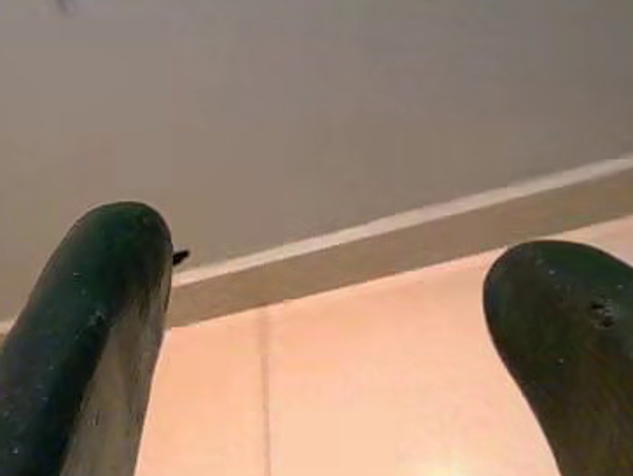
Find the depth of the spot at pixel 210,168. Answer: 84.6 cm
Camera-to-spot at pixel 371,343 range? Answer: 92.7 cm
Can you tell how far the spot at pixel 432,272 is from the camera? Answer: 96.0 cm
